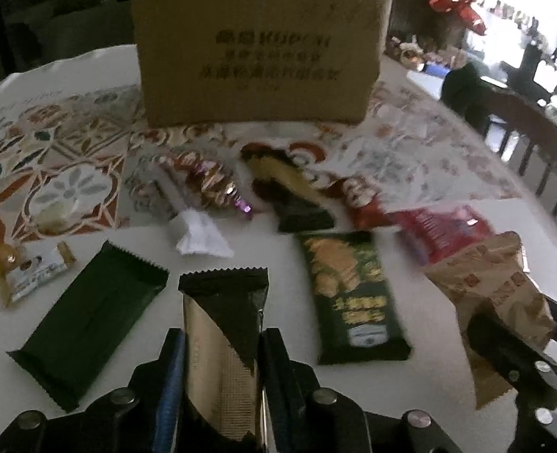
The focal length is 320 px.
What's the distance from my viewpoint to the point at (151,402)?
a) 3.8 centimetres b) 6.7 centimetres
b)
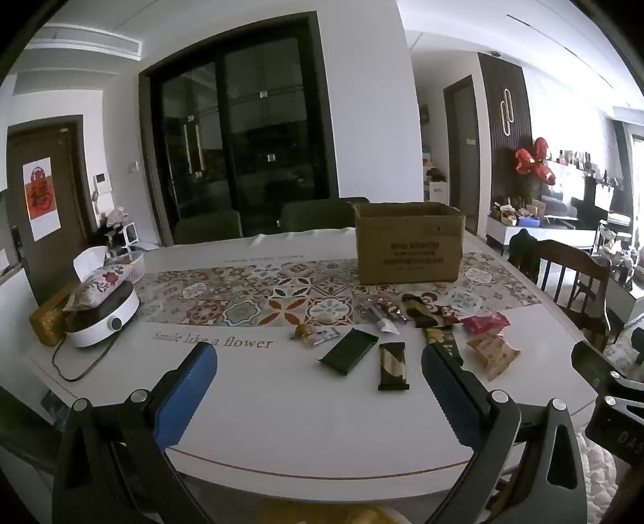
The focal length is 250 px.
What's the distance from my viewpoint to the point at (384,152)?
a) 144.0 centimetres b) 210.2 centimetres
a)
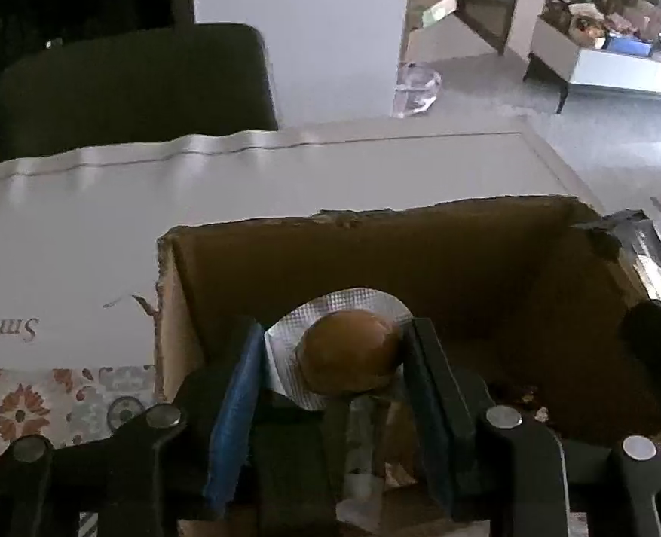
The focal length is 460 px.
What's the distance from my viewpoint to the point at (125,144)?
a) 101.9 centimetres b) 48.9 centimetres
b)
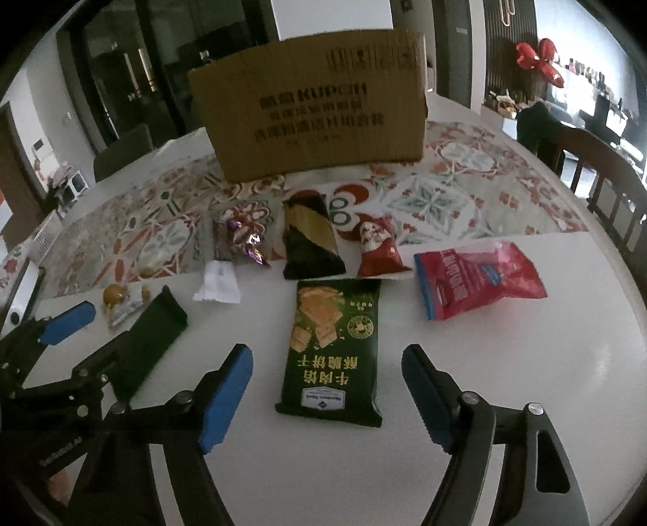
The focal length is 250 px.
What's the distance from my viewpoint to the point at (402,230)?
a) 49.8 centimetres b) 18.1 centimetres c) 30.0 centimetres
b)
